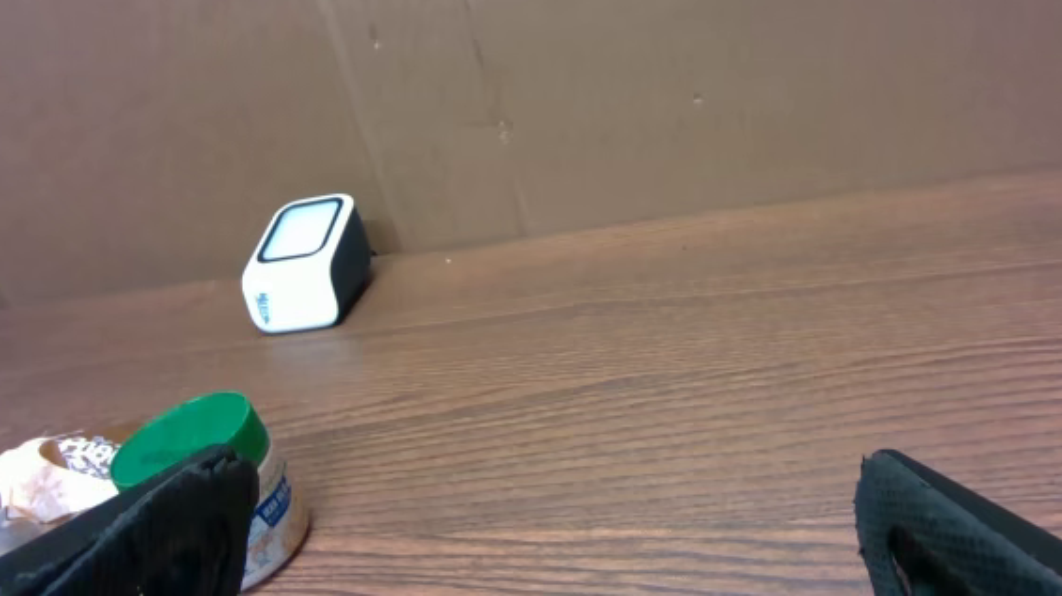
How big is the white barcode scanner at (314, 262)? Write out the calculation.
Physical size ≈ 11.9 cm
Edge pixels: (244, 274), (370, 253)
Size in the image = √((370 - 244)² + (274 - 253)²) = 128 px
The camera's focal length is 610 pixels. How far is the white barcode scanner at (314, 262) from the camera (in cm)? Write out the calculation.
Depth = focal length · physical size / size in the image = 610 · 11.9 / 128 = 56.7 cm
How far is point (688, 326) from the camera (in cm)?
44.7
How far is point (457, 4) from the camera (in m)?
0.565
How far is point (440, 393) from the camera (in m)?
0.435
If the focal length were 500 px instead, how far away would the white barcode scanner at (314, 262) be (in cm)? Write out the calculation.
Depth = focal length · physical size / size in the image = 500 · 11.9 / 128 = 46.5 cm
